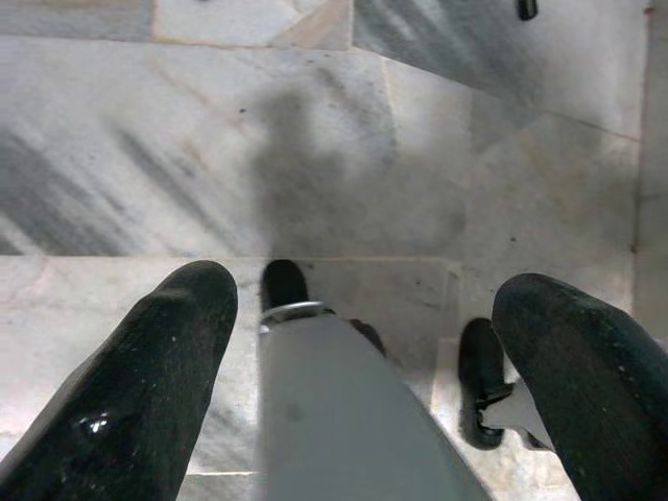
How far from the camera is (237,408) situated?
618 mm

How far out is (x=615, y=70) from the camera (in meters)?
0.700

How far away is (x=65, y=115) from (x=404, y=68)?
0.506 metres

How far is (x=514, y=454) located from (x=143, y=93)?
78.8 cm

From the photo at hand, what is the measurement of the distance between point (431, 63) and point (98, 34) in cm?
49.7

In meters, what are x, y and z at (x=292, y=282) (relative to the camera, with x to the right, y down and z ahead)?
(-0.066, 0.049, 0.609)

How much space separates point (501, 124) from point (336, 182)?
0.282 m

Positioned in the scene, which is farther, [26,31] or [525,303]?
[26,31]

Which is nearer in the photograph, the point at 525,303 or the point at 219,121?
the point at 525,303

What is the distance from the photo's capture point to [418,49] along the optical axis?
0.659 meters

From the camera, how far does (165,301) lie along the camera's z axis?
75mm

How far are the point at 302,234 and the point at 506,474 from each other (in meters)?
0.494

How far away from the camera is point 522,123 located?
678 mm

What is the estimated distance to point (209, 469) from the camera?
611 millimetres

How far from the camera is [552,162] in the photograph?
0.683m

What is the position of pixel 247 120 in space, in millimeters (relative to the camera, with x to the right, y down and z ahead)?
(-134, -189, 626)

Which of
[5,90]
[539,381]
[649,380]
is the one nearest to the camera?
[649,380]

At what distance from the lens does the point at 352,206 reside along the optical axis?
642 mm

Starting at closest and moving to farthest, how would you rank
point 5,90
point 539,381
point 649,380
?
point 649,380 → point 539,381 → point 5,90

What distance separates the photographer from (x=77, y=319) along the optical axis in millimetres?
602

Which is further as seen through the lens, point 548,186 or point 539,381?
point 548,186

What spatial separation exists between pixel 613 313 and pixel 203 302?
7.4cm

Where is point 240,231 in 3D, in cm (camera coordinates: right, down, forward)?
(-14.4, -2.5, 62.3)
